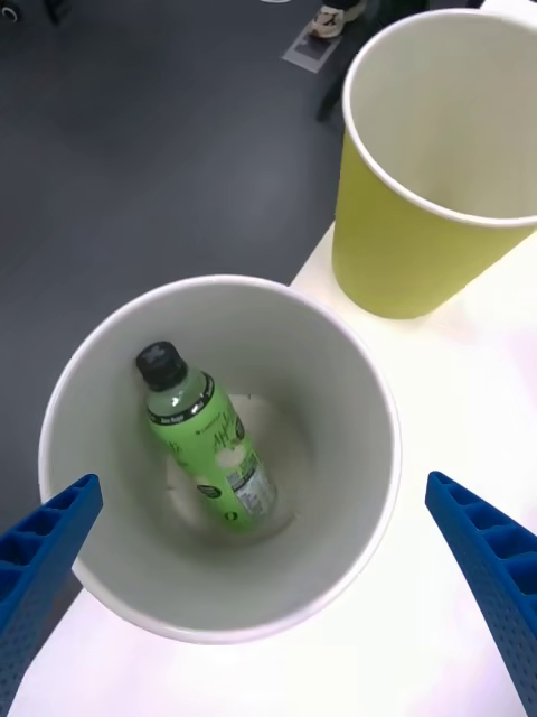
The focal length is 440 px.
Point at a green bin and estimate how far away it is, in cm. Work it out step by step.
Pixel: (392, 259)
Endpoints: (434, 11), (434, 309)
Span in pixels = 309 - 11 = 298 px
Real span ≈ 27.6 cm
Depth = focal length * real span / span in pixels = 440 * 27.6 / 298 = 40.8 cm
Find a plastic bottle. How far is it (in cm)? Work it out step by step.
Pixel: (206, 454)
Endpoints: (173, 457), (235, 411)
Span in pixels = sqrt((235 - 173)^2 + (457 - 411)^2) = 77 px
Real span ≈ 5.9 cm
Depth = focal length * real span / span in pixels = 440 * 5.9 / 77 = 33.7 cm
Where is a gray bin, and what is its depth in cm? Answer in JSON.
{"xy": [358, 538], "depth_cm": 25.2}
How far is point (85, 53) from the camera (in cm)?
168.4
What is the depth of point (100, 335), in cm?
27.2
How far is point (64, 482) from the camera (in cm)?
25.9
